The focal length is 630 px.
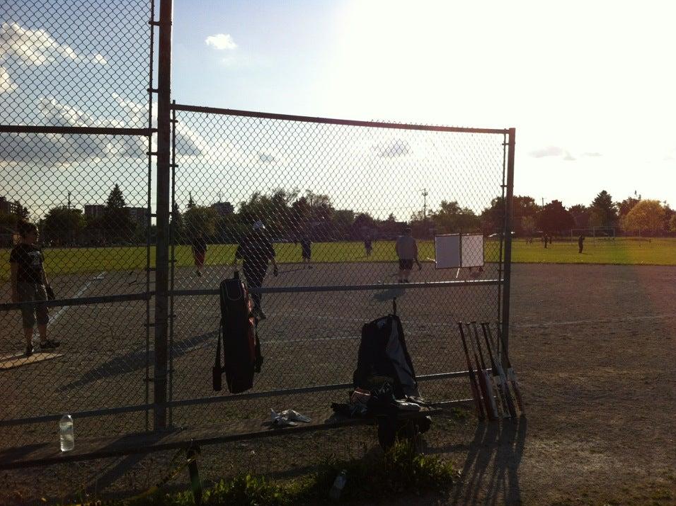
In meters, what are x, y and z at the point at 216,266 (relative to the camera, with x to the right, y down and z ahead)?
(-1.50, 0.16, 7.88)

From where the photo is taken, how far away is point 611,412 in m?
6.38

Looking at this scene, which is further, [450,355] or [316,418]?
[450,355]

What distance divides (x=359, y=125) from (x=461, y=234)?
1.75 m

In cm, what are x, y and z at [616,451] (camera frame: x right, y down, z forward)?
(234, 167, 533)

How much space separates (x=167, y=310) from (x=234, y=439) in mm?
1241

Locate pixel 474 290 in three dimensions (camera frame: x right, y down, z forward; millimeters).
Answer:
(3656, 1014, 16964)

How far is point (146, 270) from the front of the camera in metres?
5.08

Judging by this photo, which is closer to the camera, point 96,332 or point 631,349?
point 631,349

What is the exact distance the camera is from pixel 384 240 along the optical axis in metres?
6.55

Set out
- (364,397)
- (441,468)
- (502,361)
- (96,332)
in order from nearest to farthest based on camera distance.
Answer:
(441,468)
(364,397)
(502,361)
(96,332)

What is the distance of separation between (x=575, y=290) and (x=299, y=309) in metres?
8.69

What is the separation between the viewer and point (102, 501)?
13.3 ft

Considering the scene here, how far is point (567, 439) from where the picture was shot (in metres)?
5.63

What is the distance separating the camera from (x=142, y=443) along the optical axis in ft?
15.4

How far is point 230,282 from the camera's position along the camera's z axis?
5145mm

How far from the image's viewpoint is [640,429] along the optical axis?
19.2ft

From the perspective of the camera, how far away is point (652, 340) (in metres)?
10.2

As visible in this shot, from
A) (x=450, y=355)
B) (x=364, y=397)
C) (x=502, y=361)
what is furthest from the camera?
(x=450, y=355)

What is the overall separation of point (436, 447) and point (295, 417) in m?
1.25

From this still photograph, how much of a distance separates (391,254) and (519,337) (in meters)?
3.79

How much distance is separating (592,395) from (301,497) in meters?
4.05

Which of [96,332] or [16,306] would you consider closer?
[16,306]
